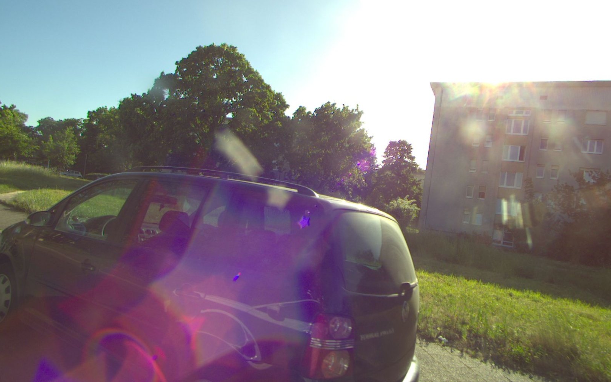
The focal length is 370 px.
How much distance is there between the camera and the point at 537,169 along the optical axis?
1434 inches

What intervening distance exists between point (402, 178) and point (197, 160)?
27.2 meters

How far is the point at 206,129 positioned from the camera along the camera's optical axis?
43674mm

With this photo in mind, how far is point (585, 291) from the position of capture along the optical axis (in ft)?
31.6

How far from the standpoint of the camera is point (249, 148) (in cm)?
3697

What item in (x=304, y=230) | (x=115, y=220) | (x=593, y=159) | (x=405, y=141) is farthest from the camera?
(x=405, y=141)

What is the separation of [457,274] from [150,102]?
119 ft

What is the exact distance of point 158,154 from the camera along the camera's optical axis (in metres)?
36.9

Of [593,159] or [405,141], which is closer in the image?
[593,159]

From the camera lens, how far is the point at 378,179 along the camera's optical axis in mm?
53041

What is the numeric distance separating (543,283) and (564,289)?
520 mm

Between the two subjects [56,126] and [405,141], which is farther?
[56,126]

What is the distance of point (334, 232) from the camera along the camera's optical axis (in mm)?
1950

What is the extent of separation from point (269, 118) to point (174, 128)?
889 cm

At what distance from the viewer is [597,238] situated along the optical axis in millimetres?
22493

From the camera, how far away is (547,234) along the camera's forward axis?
84.7 ft

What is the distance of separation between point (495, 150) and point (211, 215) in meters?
41.4

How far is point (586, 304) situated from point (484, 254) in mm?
5807

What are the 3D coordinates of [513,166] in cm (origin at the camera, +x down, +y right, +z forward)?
(-241, 2122, 3728)

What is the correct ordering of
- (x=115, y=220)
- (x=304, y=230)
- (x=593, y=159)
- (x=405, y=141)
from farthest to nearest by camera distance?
(x=405, y=141) → (x=593, y=159) → (x=115, y=220) → (x=304, y=230)

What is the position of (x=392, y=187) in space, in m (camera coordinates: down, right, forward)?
(-0.48, 12.00, 51.27)

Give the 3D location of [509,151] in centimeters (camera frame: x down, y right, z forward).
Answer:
(-389, 2103, 3766)

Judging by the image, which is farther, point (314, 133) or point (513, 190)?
point (314, 133)
